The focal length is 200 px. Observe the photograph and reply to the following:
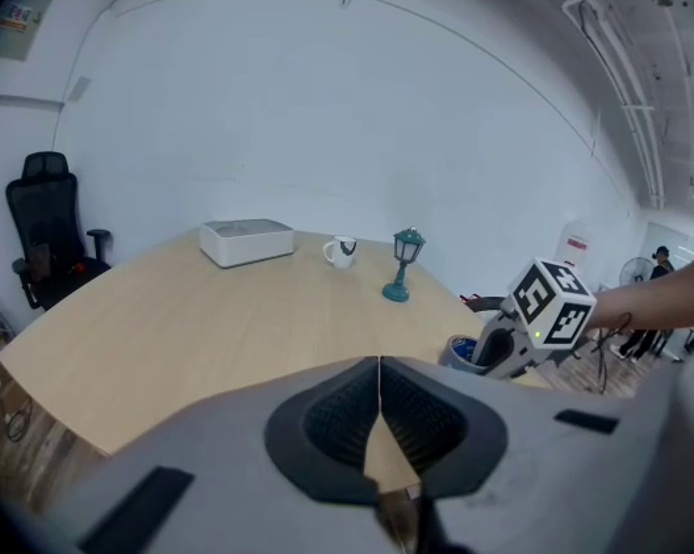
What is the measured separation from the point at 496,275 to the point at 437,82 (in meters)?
1.275

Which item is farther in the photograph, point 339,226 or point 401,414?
point 339,226

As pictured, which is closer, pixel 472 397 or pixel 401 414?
pixel 472 397

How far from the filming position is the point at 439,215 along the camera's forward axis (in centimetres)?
99.0

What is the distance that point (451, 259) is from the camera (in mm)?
1093

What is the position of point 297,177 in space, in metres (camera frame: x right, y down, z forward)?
(-0.250, -0.476, 0.889)

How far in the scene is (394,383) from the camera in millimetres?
90

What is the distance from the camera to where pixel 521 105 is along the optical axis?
27.14 inches

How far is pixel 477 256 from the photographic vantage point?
1.088 meters

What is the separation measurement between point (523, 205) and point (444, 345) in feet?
4.244

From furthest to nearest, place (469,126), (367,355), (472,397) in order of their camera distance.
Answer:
(469,126)
(367,355)
(472,397)

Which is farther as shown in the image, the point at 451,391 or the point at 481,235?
the point at 481,235

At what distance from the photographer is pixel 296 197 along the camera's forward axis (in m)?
0.930

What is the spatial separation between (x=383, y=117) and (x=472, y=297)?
1.245 metres

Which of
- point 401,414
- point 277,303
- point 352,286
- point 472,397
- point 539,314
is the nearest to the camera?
point 472,397

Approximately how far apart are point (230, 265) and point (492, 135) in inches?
56.54

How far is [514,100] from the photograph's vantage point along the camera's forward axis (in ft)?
2.234

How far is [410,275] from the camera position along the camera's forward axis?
0.680 meters

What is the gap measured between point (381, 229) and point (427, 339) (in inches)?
29.41

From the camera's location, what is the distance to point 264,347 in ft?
1.034

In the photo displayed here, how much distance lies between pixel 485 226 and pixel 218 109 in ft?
5.323

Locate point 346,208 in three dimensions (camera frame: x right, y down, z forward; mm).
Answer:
(-8, -349, 966)

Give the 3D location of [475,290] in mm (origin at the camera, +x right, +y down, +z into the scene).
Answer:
(863, 111, 1180)
